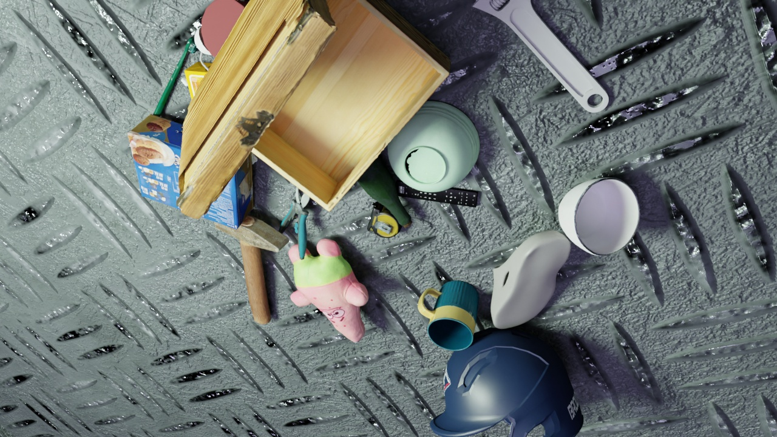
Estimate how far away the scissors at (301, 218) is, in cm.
105.2
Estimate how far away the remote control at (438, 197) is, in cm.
94.9
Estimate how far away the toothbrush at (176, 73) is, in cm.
95.5
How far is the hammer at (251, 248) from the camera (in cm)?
115.8
